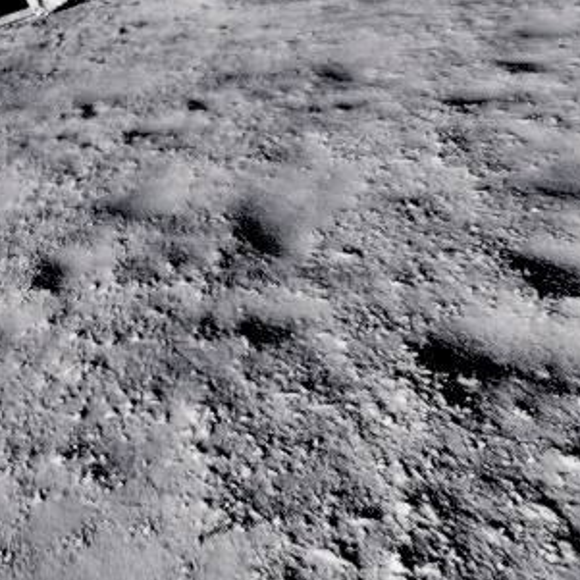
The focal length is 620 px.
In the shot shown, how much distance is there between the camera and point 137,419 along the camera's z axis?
3879 millimetres

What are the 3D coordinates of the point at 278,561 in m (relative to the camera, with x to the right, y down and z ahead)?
(-0.07, 1.32, 3.00)

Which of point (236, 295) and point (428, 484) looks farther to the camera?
point (236, 295)

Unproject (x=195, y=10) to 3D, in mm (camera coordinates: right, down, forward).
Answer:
(-2381, -6912, 15061)

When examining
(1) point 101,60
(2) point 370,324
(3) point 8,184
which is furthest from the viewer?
(1) point 101,60

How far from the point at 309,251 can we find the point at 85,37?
1298cm

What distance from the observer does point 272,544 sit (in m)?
3.07

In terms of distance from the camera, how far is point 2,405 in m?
4.15

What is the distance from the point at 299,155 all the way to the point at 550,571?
4.78 metres

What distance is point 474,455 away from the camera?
10.9ft

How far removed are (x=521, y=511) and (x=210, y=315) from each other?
2486 mm

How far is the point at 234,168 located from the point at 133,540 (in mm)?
4367

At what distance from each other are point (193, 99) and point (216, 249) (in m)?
4.34

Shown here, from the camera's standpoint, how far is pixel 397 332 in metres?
4.18

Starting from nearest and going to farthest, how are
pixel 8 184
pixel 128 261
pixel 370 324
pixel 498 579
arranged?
pixel 498 579, pixel 370 324, pixel 128 261, pixel 8 184

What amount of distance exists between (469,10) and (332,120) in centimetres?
410

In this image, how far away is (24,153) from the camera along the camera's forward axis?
8.37 meters

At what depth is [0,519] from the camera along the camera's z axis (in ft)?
11.1

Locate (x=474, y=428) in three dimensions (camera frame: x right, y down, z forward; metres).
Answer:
(0.99, 0.76, 3.47)

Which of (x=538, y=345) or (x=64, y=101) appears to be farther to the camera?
(x=64, y=101)

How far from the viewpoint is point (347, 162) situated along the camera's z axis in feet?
20.6

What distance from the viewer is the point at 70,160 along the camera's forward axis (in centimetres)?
776
